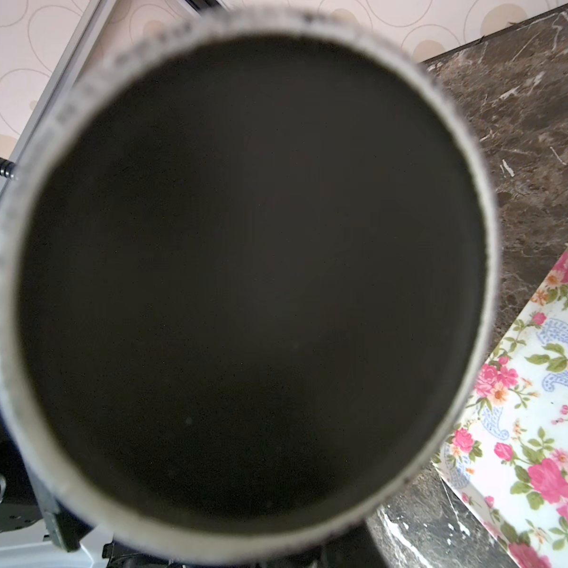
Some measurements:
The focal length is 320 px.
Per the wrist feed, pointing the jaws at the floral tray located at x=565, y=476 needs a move down.
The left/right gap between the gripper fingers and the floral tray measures 19.8 centimetres to the right.
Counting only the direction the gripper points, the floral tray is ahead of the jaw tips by 7.9 centimetres.
